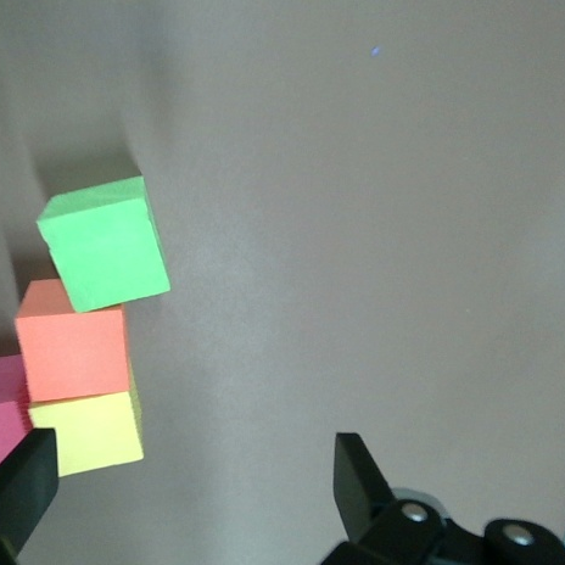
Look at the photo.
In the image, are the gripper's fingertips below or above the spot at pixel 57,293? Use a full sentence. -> In the image, the gripper's fingertips are below the spot at pixel 57,293.
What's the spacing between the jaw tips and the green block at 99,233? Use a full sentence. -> Right now, the green block at 99,233 is 13.7 cm from the gripper tips.
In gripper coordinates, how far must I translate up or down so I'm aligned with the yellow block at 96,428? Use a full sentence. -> The up/down offset of the yellow block at 96,428 from the tool axis, in the end effector's frame, is 4.4 cm down.
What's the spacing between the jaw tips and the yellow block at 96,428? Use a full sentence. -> Right now, the yellow block at 96,428 is 15.5 cm from the gripper tips.
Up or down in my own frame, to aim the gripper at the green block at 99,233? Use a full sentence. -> For pointing at the green block at 99,233, the required vertical shift in the gripper's frame is up.
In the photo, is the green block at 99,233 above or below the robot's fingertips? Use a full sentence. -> The green block at 99,233 appears above the robot's fingertips in the photo.
